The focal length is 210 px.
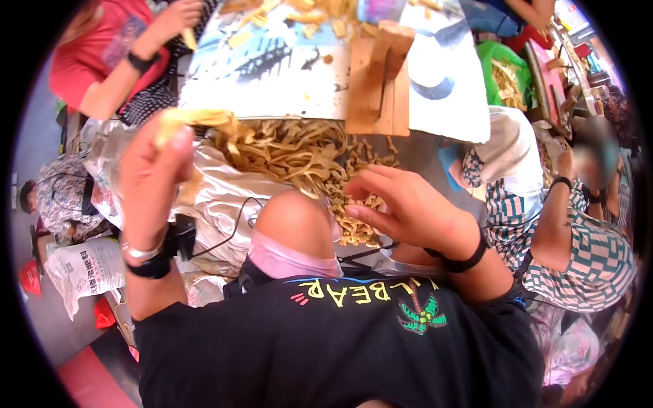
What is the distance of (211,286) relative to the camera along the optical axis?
1.927 ft

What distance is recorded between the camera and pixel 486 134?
275 mm

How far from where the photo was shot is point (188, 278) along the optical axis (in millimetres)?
589

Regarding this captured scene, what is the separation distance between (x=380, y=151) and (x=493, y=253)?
0.596 meters

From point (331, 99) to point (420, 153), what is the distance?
59.4 cm

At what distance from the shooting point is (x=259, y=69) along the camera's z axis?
11.02 inches

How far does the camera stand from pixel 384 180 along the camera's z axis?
0.211 metres

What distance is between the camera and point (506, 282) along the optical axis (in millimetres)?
208

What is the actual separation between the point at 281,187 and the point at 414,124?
45.9cm

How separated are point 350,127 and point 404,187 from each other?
11.2 cm

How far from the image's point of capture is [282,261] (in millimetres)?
326

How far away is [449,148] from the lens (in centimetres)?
70.8

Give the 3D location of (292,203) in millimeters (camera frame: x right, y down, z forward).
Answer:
(-62, -12, 346)

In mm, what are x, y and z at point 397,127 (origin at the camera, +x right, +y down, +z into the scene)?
(90, -111, 254)

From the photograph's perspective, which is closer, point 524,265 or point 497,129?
point 497,129

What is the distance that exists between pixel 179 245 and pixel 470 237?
34.8 cm

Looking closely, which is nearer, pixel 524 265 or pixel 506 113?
pixel 506 113

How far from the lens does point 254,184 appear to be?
596 mm

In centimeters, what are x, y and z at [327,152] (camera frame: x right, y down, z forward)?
(-0.8, -20.1, 70.8)

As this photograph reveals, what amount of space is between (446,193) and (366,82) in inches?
27.09
